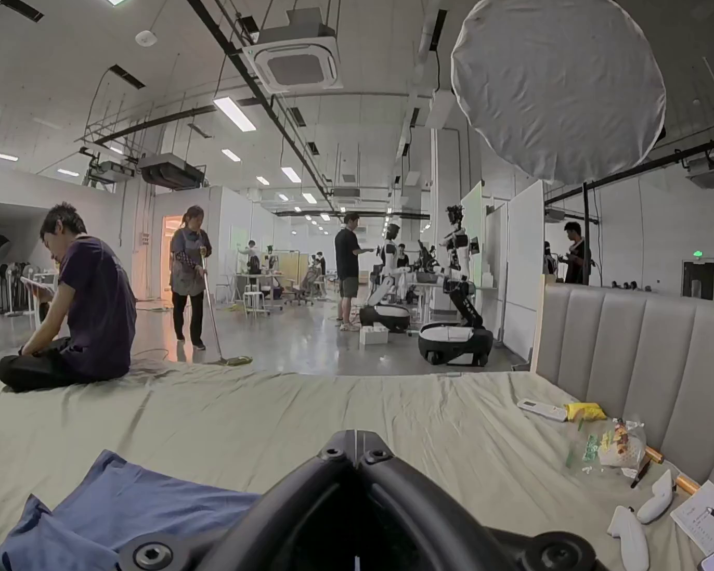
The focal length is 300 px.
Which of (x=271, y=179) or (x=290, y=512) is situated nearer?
(x=290, y=512)

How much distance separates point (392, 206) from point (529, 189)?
193.60 inches

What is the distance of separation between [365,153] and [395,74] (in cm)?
260.1

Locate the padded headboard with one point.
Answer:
(695, 369)

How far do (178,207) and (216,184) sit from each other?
47.17 inches

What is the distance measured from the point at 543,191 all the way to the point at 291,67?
9.925 ft

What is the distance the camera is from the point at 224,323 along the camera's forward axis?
14.833 ft

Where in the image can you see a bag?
(614, 442)

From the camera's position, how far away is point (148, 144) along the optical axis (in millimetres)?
5788

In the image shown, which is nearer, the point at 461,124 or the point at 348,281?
the point at 348,281

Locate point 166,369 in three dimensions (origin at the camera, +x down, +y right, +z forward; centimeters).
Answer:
(29.7, -70.5, 91.0)

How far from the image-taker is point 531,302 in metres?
2.508

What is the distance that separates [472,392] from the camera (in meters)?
0.831

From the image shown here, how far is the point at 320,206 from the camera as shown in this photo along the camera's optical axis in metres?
7.498

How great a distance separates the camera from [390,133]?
673.8 centimetres

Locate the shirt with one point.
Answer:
(139,509)

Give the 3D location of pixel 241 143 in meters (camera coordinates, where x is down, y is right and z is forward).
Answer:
(-3.706, -2.960, 6.757)

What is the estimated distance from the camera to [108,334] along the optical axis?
2.504 feet

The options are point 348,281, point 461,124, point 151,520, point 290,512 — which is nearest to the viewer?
point 290,512

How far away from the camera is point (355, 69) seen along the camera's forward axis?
4934mm
